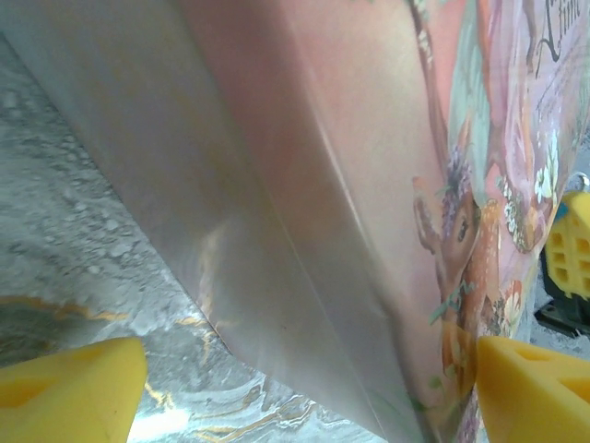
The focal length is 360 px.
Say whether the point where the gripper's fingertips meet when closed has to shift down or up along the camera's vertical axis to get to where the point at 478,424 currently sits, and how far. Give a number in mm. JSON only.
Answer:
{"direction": "down", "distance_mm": 17}

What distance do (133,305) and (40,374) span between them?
40mm

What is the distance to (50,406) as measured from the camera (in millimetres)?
61

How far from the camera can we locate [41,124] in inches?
3.54

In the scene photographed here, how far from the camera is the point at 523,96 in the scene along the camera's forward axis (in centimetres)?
10.4

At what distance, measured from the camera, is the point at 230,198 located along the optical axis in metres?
0.070

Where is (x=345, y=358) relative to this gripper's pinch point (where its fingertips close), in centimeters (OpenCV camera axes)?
(0.8, -0.6, -1.6)

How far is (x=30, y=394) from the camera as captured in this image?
0.233 ft

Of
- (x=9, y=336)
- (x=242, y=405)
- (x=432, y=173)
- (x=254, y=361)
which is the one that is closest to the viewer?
(x=432, y=173)

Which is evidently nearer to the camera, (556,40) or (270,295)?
(270,295)

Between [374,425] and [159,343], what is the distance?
0.239ft

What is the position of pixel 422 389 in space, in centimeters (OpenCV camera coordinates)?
(2.4, 3.3, 7.0)

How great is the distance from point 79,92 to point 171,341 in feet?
0.264

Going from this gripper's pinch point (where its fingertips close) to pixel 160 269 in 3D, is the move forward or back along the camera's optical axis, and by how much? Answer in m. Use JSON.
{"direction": "forward", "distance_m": 0.024}

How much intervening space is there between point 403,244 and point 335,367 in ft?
0.118

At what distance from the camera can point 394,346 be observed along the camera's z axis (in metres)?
0.066

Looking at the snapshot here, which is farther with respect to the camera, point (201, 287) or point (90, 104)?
point (201, 287)

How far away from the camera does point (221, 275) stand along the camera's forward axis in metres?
0.095

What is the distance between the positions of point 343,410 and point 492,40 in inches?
3.76

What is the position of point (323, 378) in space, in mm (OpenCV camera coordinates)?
(6, 38, 88)

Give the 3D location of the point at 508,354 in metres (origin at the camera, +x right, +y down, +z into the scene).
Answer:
(0.045, 0.029, 0.078)

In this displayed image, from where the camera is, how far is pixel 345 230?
0.057 metres

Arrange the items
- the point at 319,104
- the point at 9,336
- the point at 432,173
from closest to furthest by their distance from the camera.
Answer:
the point at 319,104 → the point at 432,173 → the point at 9,336

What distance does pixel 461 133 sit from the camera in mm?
75

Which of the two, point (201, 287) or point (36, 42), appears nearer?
point (36, 42)

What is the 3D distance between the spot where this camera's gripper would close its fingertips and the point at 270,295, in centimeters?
2.2
